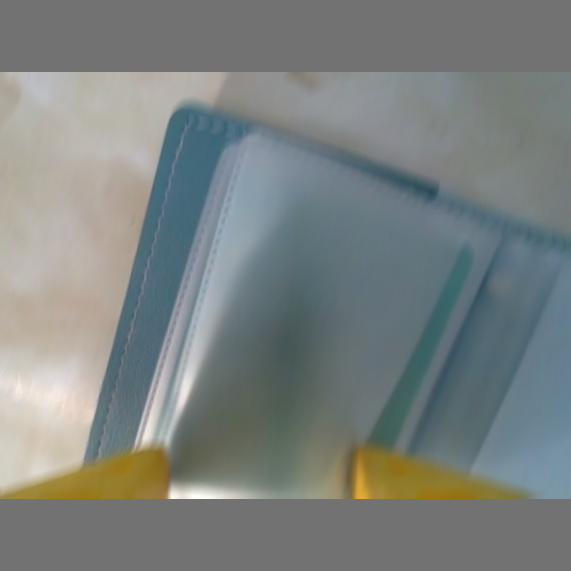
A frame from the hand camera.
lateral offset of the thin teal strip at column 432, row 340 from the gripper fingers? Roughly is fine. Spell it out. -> right by four centimetres
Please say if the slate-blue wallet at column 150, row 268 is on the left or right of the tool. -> left
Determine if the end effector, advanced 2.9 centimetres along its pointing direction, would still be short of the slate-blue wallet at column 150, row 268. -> no
